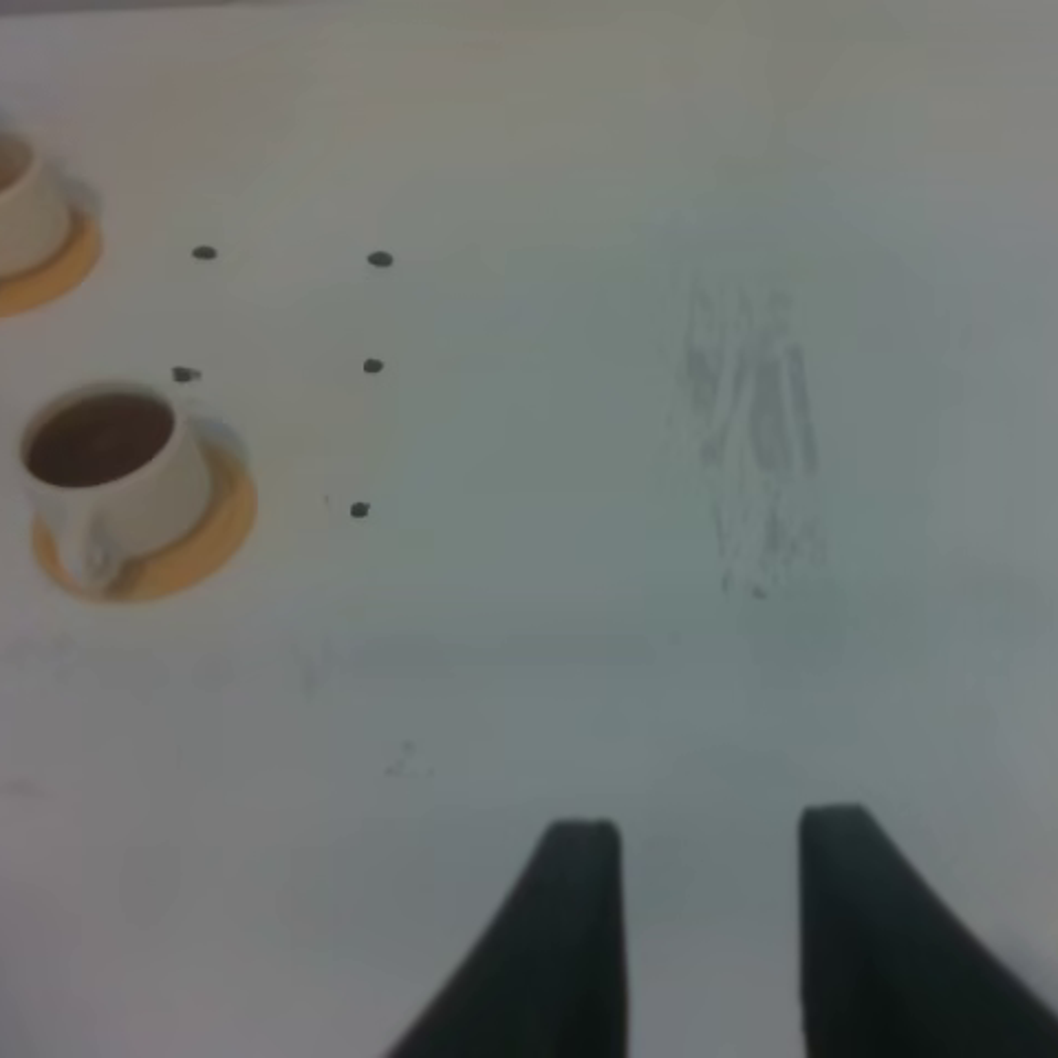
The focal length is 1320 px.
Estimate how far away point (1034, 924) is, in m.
0.363
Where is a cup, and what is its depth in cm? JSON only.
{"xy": [113, 463], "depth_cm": 44.4}
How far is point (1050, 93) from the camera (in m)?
0.609
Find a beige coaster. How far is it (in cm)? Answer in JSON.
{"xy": [197, 556], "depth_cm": 44.6}
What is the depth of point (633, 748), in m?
0.401
